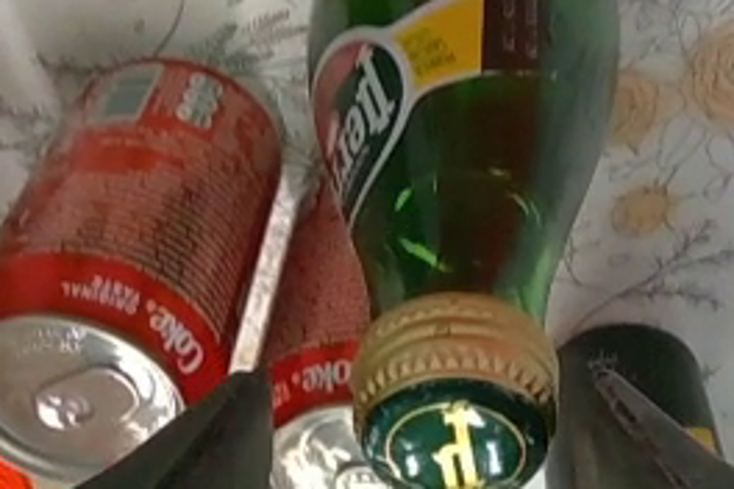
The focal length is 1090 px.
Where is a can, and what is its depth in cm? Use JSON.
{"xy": [101, 304], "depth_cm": 23.8}
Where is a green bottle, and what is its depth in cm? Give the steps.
Position in the image: (465, 12)
Opposite edges: (320, 140), (589, 184)
Size in the image = √((589 − 320)² + (184 − 140)²) = 273 px
True size ≈ 5.0 cm
Depth = focal length × true size / size in the image = 1090 × 5.0 / 273 = 20.0 cm
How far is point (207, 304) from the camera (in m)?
0.26
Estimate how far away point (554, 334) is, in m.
0.38
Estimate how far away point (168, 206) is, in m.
0.27
